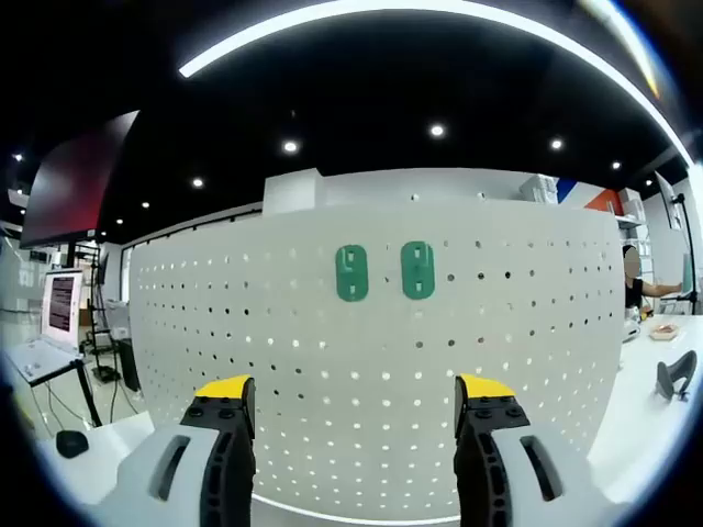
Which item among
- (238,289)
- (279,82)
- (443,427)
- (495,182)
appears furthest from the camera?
(495,182)

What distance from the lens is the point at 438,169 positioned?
259.7 centimetres

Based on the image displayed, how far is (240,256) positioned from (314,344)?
0.361ft

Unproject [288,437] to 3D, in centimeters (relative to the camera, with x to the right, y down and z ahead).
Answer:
(-6.7, 16.7, 18.3)

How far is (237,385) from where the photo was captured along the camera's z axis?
0.086 meters

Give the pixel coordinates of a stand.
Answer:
(60, 320)

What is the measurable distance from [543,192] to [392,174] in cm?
184.7

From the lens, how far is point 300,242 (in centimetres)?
19.4

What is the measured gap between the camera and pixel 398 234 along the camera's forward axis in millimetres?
179

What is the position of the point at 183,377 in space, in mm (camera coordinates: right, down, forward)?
(-219, 135, 214)

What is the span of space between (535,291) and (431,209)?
11.6 centimetres

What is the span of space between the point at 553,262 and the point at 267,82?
8.607 feet

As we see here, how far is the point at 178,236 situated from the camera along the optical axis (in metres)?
0.228

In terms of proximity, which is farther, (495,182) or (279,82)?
(495,182)

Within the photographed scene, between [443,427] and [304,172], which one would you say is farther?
[304,172]

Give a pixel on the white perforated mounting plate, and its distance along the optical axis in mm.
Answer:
[328,361], 182 mm

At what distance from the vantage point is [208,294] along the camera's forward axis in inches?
8.29

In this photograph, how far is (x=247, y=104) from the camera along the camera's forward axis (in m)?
1.851

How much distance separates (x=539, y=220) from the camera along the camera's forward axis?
156mm
